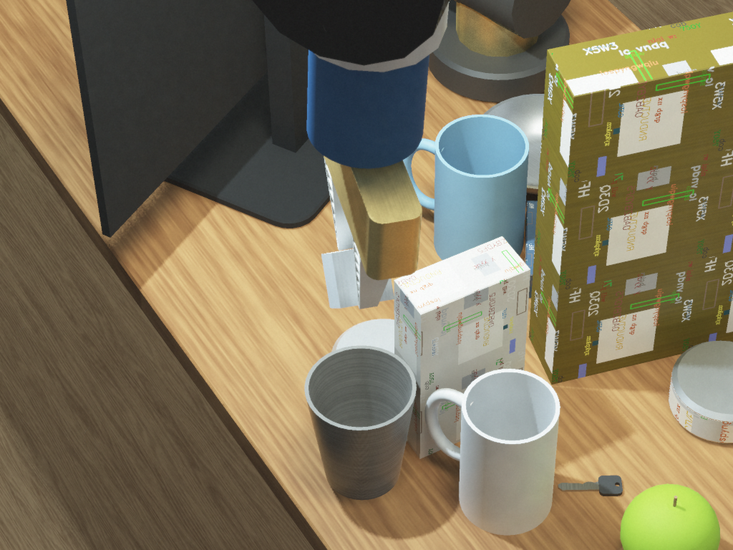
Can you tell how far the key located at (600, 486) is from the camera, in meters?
1.55 metres
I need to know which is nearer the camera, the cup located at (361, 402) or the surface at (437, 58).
the cup located at (361, 402)
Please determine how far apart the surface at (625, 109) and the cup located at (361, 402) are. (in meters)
0.32 metres
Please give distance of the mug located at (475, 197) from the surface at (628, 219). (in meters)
0.18 metres
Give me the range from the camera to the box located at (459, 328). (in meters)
1.49 metres
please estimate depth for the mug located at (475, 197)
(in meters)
1.65 metres
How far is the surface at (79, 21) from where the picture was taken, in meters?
1.46 metres
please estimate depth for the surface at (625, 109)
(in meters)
1.43 metres
